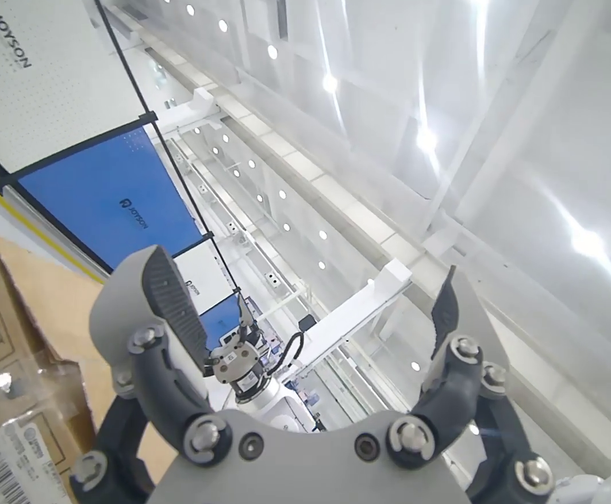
(1) Checking: how far is the point at x=113, y=446 from my camera right now (metres)?
Solution: Roughly 0.07 m from the viewpoint.
(2) What distance is the point at x=89, y=139 from the camera at (metres)?
Solution: Somewhere near 1.95 m.
(3) How far does the camera sit from the point at x=28, y=472 (metres)?
Solution: Depth: 0.15 m.
(4) For the point at x=581, y=318 and the point at x=260, y=482, how much farther from the camera is the first (metres)?
Solution: 3.73 m.
